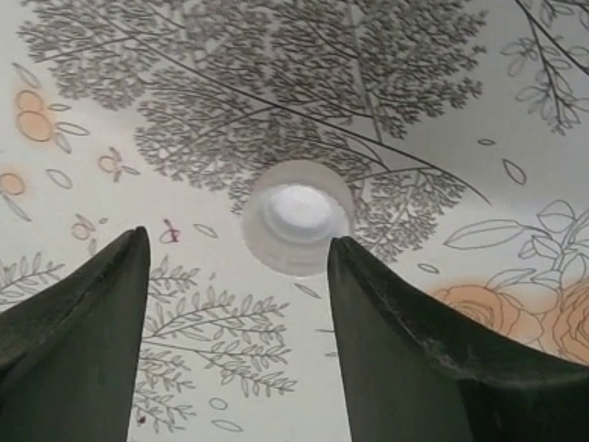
Is point (232,61) nearer the camera than the white bottle cap at (297,217), or is it the reverse? Point (232,61)
I want to know how far point (528,255) is from the camera. Answer in mm. A rough figure will do. About 172 mm
Need to know if point (410,334) is further from the camera than point (302,156). Return a boolean. False
